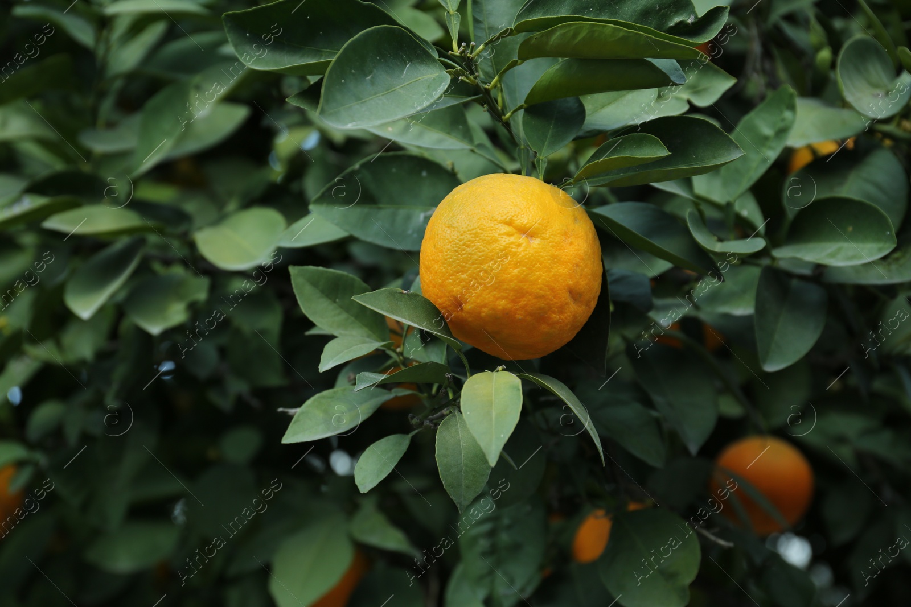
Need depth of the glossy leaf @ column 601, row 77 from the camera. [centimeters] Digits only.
41.2

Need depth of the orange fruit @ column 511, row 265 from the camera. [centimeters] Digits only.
39.7

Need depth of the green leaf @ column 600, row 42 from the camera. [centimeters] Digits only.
38.9

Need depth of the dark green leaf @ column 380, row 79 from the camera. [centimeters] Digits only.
39.6

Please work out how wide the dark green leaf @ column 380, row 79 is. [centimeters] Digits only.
3.7

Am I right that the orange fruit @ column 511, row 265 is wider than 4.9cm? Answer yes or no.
Yes

